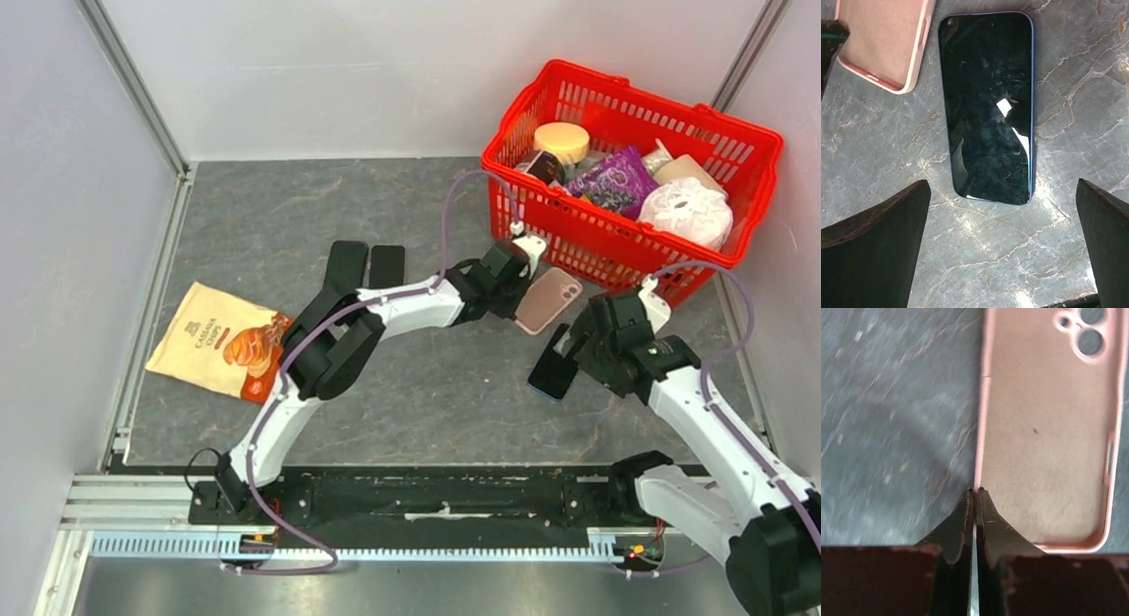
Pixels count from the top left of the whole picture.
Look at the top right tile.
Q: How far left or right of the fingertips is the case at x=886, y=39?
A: Left: 3.6 inches.
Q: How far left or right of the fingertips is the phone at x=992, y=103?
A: Left: 0.3 inches.
